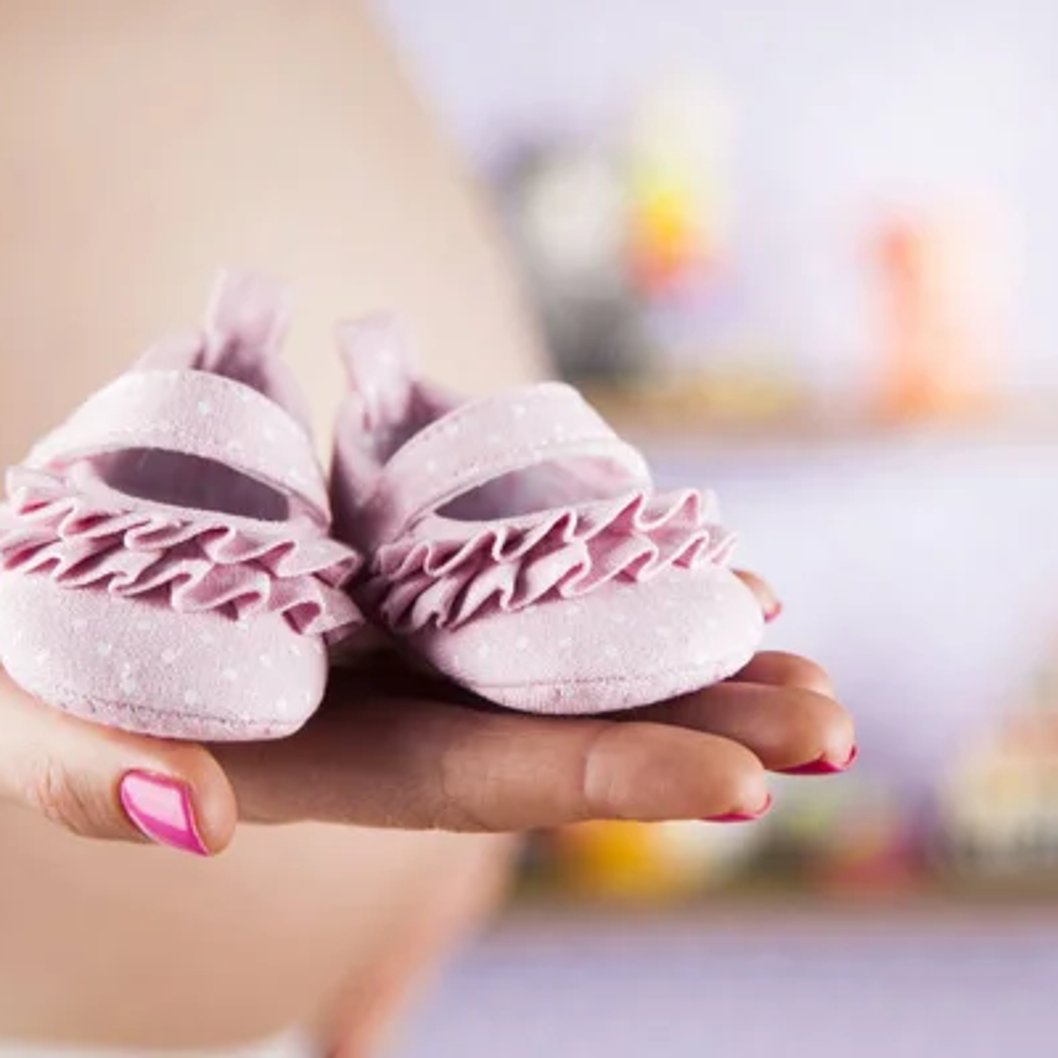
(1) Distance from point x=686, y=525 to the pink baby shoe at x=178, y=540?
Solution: It's about 4 inches.
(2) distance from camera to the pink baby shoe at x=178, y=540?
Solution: About 17 inches from the camera.
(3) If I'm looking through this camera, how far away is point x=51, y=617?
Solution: Estimated at 16 inches.
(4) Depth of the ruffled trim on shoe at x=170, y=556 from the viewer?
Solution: Looks like 17 inches.
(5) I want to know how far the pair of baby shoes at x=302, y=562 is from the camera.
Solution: About 17 inches from the camera.
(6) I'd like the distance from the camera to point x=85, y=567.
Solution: Approximately 17 inches.
